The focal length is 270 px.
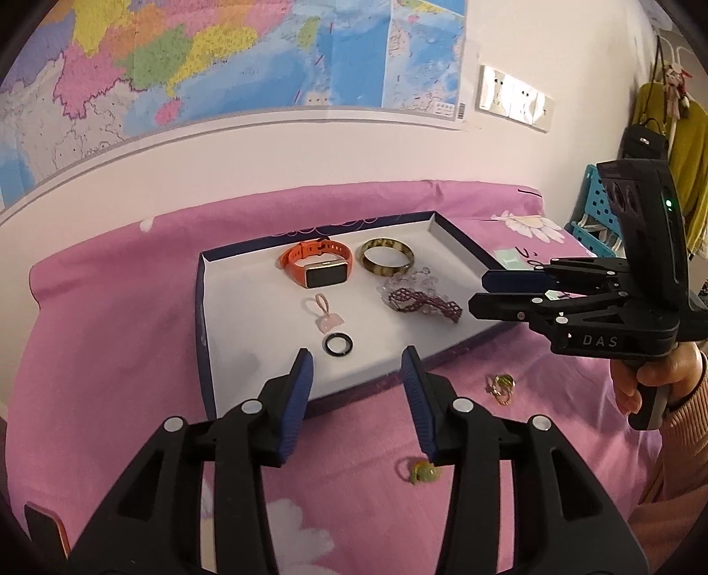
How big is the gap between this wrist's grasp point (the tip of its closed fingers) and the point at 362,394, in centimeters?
5.9

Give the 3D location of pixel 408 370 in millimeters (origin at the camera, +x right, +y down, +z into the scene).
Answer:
(22, 35, 109)

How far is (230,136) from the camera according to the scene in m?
0.271

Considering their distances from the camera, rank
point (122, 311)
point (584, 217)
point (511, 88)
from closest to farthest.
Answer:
point (122, 311)
point (511, 88)
point (584, 217)

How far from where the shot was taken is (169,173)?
26.2 cm

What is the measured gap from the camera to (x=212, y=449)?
0.062 m

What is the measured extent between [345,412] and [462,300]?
6.61 inches

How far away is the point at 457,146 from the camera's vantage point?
1.312ft

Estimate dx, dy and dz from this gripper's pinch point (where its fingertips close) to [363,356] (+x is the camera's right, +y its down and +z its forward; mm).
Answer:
(6, 21, 81)

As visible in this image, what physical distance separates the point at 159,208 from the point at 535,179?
0.755 metres

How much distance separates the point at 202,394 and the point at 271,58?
1.132 feet

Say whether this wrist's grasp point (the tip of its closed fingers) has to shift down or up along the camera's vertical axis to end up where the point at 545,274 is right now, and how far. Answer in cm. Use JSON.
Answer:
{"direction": "up", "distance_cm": 4.3}

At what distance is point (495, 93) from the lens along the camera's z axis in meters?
0.341

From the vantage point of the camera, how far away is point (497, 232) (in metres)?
0.391

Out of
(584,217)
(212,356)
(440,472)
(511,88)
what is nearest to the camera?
(440,472)

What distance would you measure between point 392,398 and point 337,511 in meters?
0.092

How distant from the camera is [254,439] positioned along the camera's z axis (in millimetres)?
65

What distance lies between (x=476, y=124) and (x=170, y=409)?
0.561 metres

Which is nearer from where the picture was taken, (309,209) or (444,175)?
(309,209)

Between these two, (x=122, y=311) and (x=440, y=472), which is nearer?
(x=440, y=472)

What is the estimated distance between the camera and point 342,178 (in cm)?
36.8

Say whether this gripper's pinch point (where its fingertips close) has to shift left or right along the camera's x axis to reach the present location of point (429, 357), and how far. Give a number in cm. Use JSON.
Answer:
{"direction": "right", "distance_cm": 5.1}

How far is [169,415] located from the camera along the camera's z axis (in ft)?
0.496

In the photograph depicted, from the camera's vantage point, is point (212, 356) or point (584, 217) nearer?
point (212, 356)

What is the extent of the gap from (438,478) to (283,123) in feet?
1.275

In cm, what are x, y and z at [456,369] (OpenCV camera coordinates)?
(8.2, 6.9, 20.7)

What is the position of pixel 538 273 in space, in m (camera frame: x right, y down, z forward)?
(0.137, -0.010, 0.172)
